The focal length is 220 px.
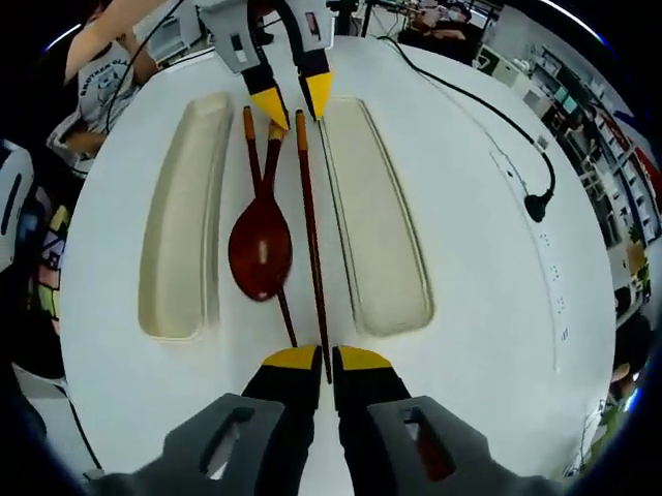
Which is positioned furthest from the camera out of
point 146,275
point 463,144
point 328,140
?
point 463,144

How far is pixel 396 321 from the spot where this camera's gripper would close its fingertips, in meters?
0.033

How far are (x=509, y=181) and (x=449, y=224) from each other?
0.478 feet

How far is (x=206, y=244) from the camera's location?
5.29 inches

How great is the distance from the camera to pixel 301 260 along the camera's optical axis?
0.451ft

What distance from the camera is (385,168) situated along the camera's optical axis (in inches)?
6.74

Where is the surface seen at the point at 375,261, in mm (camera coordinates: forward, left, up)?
(141, -31, -9)

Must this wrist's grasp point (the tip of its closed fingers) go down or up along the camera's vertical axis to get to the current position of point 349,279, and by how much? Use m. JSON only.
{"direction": "up", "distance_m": 0.035}

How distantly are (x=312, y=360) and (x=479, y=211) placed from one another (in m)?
0.189

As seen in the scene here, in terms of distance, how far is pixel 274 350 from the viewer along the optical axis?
11.6cm

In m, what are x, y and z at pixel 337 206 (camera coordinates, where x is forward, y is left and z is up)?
(0.154, -0.006, 0.030)

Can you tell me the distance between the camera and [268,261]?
123 millimetres

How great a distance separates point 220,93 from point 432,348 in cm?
34.2

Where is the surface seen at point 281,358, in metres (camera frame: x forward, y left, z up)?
(0.084, 0.020, -0.048)

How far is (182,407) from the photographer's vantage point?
92 mm

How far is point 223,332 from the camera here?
0.383ft

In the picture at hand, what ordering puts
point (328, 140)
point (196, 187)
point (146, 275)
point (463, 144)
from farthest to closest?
point (463, 144) → point (328, 140) → point (196, 187) → point (146, 275)

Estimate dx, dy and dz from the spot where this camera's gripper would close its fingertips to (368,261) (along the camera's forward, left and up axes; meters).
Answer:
(0.013, -0.015, 0.046)

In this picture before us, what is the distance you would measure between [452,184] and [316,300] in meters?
0.160

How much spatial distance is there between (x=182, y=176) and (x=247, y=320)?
0.453ft

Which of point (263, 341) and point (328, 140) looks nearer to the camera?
point (263, 341)

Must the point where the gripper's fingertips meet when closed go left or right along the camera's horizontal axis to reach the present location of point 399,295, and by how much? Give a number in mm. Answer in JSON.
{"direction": "right", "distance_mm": 35}

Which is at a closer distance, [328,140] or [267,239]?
[267,239]

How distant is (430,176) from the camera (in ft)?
0.574

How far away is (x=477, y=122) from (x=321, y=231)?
308mm

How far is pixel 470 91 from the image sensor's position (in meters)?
0.288

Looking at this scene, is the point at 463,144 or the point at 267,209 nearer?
the point at 267,209
